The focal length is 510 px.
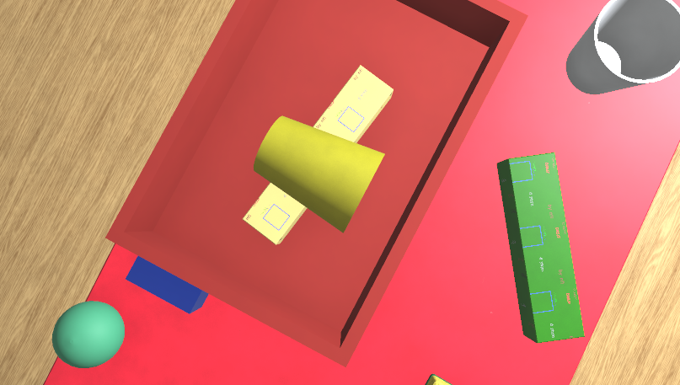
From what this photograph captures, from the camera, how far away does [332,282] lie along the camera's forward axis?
0.549m

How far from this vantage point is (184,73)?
128.3 cm

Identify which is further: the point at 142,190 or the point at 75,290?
the point at 75,290

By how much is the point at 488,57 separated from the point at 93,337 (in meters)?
0.479

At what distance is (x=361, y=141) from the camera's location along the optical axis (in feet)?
1.831

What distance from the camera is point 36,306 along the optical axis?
4.104ft

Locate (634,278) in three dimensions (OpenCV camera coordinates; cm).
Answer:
(72.0, 21.0, 123.2)

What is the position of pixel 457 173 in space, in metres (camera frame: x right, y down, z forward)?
(0.129, -0.020, 0.557)

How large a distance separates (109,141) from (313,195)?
3.208ft

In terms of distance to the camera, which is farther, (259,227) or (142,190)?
(259,227)

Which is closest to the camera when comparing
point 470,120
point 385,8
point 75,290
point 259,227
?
point 470,120

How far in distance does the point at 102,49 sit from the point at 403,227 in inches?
44.13

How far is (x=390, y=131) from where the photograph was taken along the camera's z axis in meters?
0.558

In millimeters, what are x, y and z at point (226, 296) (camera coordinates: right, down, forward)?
(-108, 99, 478)

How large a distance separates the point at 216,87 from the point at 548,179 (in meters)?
0.354

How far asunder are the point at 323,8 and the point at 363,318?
1.117 ft

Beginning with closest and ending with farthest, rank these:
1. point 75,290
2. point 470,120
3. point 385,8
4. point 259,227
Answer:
point 470,120 → point 259,227 → point 385,8 → point 75,290

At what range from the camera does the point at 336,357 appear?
1.551 ft

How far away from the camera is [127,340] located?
0.551m

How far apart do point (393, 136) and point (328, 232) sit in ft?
0.418

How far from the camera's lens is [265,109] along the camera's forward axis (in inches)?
22.12

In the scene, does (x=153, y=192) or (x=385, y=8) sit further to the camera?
(x=385, y=8)

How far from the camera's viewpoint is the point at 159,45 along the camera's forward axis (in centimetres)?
128.8
